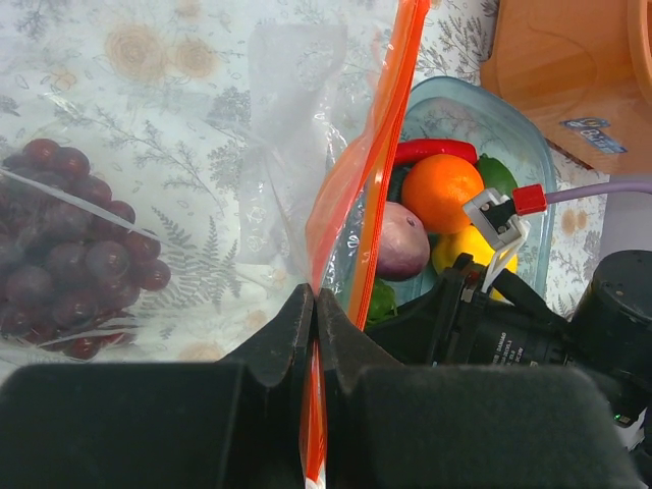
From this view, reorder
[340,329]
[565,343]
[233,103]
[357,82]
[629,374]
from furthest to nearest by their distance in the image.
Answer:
[357,82] → [233,103] → [565,343] → [629,374] → [340,329]

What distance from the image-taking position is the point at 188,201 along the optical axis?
30.4 cm

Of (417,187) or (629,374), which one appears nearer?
(629,374)

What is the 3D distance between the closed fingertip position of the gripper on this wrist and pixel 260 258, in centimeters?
19.4

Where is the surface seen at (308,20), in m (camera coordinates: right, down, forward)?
(-0.009, -0.201, 0.350)

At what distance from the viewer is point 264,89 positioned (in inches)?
13.00

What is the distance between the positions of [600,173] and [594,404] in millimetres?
776

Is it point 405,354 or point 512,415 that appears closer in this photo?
point 512,415

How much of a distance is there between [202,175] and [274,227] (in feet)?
0.242

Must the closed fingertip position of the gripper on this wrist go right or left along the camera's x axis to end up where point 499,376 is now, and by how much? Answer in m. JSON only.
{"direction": "right", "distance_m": 0.016}

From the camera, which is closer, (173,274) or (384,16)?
(173,274)

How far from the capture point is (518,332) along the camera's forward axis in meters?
0.274

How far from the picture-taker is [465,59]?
0.460 metres

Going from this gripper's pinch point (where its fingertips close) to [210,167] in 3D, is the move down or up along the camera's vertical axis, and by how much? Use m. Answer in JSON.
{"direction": "up", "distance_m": 0.081}

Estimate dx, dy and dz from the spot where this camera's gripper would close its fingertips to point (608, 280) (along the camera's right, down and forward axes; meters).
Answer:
(0.163, 0.000, 0.070)

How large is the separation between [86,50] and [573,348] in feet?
1.232

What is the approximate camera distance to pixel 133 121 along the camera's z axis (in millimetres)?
281

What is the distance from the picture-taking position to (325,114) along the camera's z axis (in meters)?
0.347

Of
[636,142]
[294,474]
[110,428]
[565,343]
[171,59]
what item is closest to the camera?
[110,428]

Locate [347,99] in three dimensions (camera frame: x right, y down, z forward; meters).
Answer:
(0.027, -0.132, 0.355)

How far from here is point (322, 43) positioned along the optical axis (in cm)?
35.3

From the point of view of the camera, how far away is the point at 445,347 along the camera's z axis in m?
0.283

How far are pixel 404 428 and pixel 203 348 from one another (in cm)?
30.9

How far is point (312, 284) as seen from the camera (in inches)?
5.45

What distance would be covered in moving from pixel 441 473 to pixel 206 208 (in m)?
0.303

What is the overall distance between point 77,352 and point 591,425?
0.310 m

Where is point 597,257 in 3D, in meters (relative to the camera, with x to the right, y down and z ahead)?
(0.467, 0.015, 0.660)
